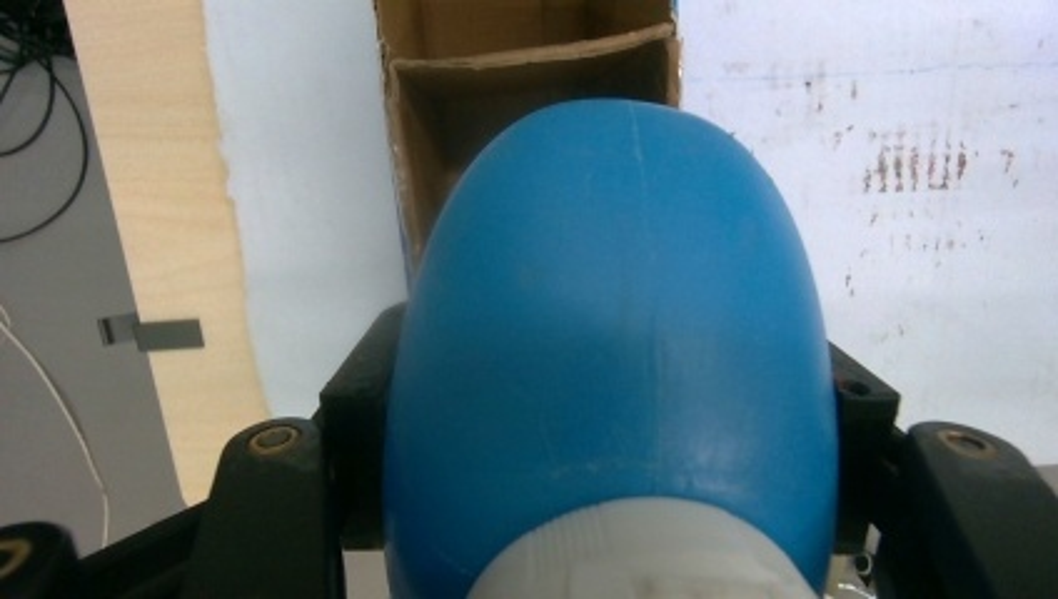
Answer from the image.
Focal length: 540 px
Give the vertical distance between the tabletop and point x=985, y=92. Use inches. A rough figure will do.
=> 0 inches
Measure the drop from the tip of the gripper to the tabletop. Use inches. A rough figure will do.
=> 10 inches
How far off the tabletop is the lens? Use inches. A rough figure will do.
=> 15 inches
